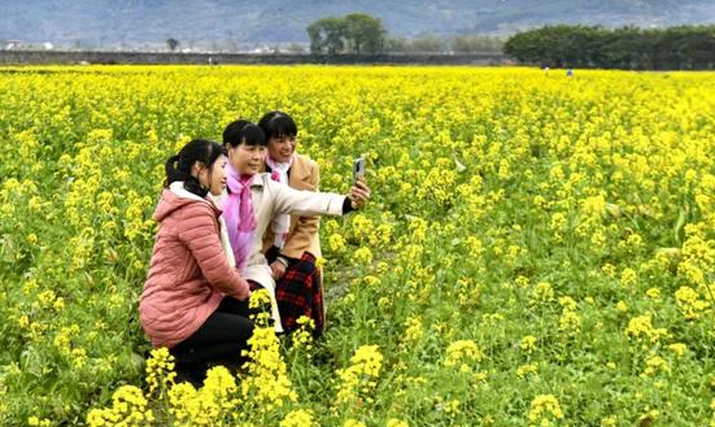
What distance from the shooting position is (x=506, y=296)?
6.04 m

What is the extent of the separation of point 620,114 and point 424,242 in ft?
29.4

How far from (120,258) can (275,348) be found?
3830 mm

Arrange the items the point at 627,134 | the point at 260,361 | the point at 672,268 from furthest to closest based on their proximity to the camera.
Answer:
the point at 627,134
the point at 672,268
the point at 260,361

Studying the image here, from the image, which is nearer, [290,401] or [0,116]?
[290,401]

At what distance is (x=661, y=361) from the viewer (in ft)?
13.9

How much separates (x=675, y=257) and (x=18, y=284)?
224 inches

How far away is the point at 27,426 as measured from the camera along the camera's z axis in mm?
4750

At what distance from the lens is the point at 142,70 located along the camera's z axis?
135ft

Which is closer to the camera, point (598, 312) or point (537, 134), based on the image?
point (598, 312)

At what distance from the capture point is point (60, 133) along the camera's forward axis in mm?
12007

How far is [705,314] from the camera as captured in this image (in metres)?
5.21

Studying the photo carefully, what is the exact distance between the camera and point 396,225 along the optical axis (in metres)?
8.24

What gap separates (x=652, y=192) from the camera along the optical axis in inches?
325

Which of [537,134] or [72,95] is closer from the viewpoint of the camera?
[537,134]

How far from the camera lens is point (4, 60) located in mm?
71044

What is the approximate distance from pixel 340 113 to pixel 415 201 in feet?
17.6

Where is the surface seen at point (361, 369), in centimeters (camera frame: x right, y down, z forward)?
(2, 74, 359)

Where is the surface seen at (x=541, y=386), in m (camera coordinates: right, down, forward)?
(1.11, 1.04, 4.55)

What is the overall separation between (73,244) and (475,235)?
367 centimetres

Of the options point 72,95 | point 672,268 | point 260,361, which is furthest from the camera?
point 72,95

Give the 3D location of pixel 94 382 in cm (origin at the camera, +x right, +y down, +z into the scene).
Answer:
(-174, 112, 512)

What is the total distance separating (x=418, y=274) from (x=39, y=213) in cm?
402
